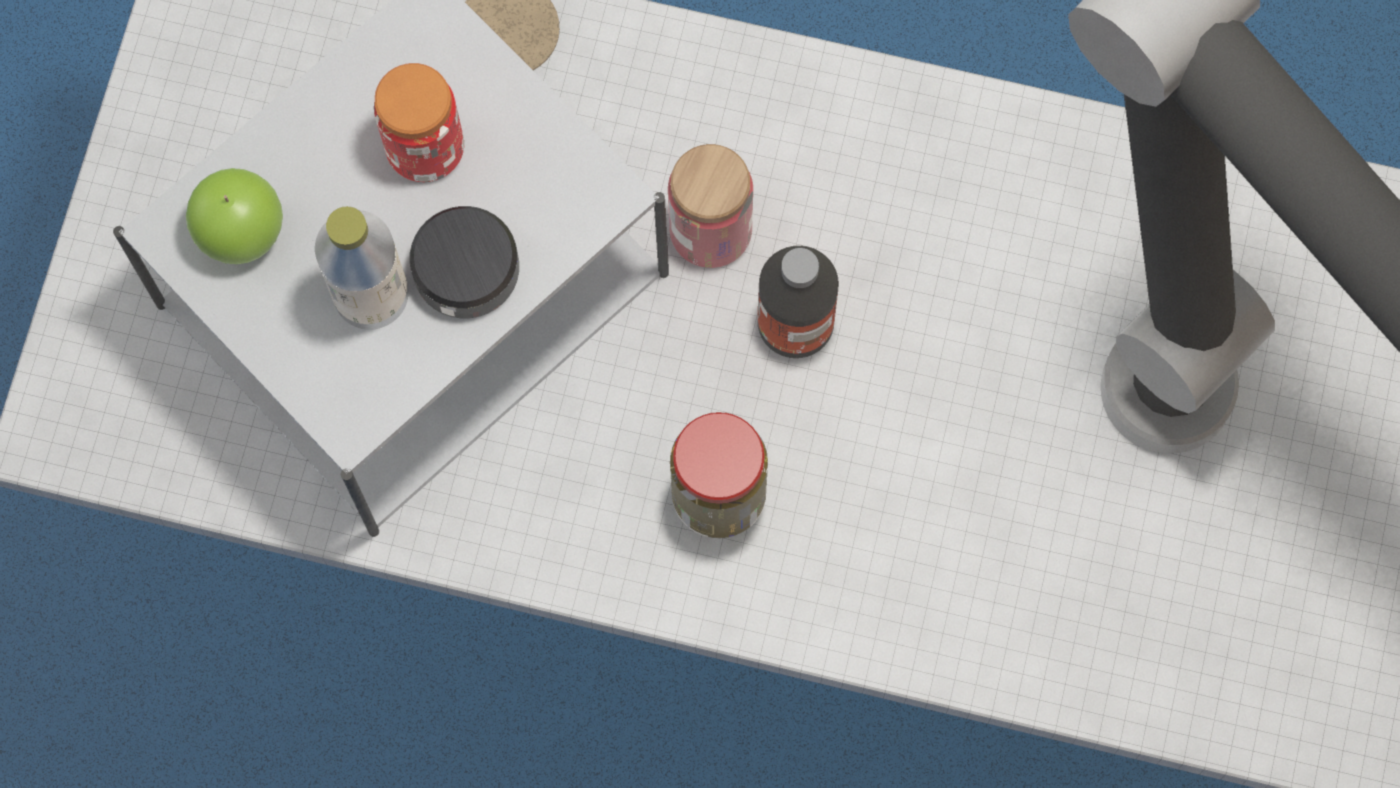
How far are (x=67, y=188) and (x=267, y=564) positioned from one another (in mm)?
511

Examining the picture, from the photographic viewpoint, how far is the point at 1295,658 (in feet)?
8.13

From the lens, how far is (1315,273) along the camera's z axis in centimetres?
257.1

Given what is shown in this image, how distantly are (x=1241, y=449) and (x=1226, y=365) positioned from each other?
188mm

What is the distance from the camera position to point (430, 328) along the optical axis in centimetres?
236.3

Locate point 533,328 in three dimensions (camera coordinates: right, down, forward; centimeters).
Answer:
(-14.2, -5.6, 255.1)

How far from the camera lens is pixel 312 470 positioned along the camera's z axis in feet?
8.29

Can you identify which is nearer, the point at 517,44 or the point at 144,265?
the point at 144,265

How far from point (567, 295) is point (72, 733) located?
1.03 metres

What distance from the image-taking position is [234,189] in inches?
91.51

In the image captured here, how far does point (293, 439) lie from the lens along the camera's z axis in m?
2.52

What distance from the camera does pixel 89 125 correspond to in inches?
136.89

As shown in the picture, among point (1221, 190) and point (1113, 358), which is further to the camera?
point (1113, 358)

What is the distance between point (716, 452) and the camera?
2.40 m

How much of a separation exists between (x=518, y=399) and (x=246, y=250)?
1.013 feet

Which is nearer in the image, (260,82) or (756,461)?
(756,461)

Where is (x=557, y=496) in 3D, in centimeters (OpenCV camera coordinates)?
(-12.0, 8.7, 252.1)

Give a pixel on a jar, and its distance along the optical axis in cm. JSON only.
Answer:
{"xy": [718, 475], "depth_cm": 239.5}
